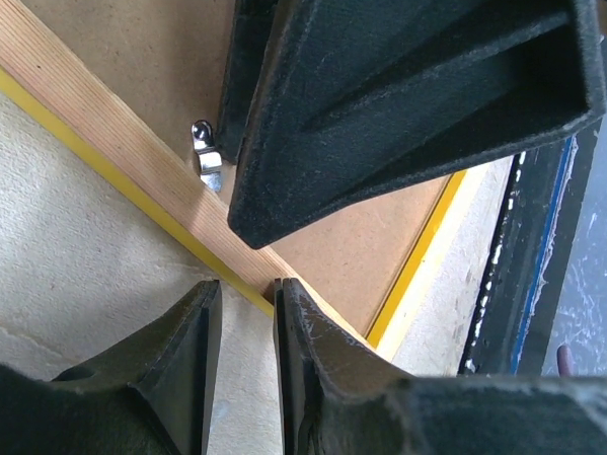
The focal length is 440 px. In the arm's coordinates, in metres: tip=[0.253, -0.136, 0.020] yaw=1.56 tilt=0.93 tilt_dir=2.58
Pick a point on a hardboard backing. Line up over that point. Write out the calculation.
Hardboard backing: at (141, 21)
Where the gripper would land: (249, 289)
Offset right in the image ≈ -0.035 m
Offset up in the image ≈ 0.083 m
Image right, in the arm's axes = (cos(yaw), sin(yaw)) = (cos(1.56), sin(1.56)) = (0.011, 1.000)
Image up, in the arm's axes = (-sin(yaw), cos(yaw)) = (-1.000, 0.011)
Move = offset right × image right + offset up × image up = -0.035 × (0.011, 1.000) + 0.083 × (-1.000, 0.011) = (-0.083, -0.034) m
New position = tip + move = (0.253, -0.136) + (-0.083, -0.034) = (0.170, -0.170) m
Length of the move = √((-0.083)² + (-0.034)²) = 0.090 m
Lined up already (within 0.02 m)? 0.090 ≥ 0.02, so no
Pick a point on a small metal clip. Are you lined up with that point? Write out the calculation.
Small metal clip: at (201, 130)
Where the gripper would land: (249, 289)
Offset right in the image ≈ -0.016 m
Offset up in the image ≈ 0.053 m
Image right, in the arm's axes = (cos(yaw), sin(yaw)) = (cos(1.56), sin(1.56)) = (0.011, 1.000)
Image up, in the arm's axes = (-sin(yaw), cos(yaw)) = (-1.000, 0.011)
Move = offset right × image right + offset up × image up = -0.016 × (0.011, 1.000) + 0.053 × (-1.000, 0.011) = (-0.053, -0.015) m
New position = tip + move = (0.253, -0.136) + (-0.053, -0.015) = (0.200, -0.151) m
Length of the move = √((-0.053)² + (-0.015)²) = 0.055 m
Lined up (within 0.02 m)? 0.055 ≥ 0.02, so no
